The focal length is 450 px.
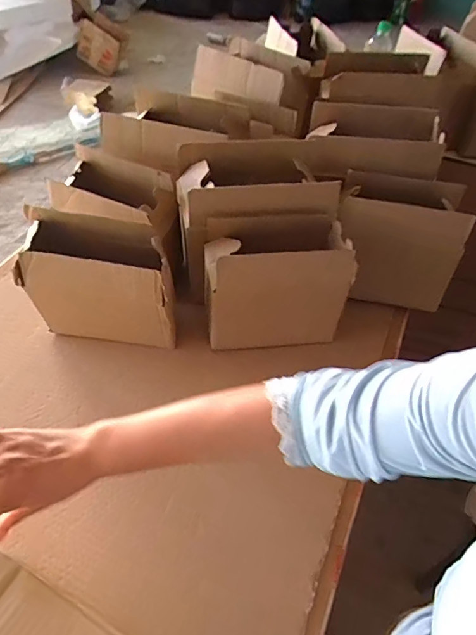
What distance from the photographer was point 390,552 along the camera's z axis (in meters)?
1.276

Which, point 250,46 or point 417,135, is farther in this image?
point 250,46

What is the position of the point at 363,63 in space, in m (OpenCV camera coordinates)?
(0.279, -0.565, 0.998)

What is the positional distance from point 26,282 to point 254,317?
12.55 inches

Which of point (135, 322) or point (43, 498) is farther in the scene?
point (135, 322)

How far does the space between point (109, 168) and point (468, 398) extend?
25.92 inches

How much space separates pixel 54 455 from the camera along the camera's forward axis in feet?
1.327

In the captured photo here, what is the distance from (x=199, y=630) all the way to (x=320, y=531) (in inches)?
6.79

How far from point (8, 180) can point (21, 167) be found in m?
0.150

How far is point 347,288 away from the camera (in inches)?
25.04

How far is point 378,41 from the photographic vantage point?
1.401m

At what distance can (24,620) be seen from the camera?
1.124 ft

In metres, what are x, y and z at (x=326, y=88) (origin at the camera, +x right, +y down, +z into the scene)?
(0.189, -0.491, 0.964)

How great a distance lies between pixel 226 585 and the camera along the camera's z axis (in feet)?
1.658

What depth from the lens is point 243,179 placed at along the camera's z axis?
0.785 m

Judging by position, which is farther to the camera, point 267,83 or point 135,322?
point 267,83

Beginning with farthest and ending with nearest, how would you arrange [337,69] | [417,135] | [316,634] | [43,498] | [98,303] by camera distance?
1. [337,69]
2. [417,135]
3. [98,303]
4. [316,634]
5. [43,498]

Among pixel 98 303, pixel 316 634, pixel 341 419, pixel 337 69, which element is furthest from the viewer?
pixel 337 69

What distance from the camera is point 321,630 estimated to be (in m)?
0.480

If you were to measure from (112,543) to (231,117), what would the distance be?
0.682 meters

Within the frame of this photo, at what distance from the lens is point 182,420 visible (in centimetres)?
39.9

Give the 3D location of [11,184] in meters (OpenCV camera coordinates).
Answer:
(-1.145, -0.672, 2.267)

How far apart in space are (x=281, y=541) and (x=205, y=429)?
23.2 centimetres
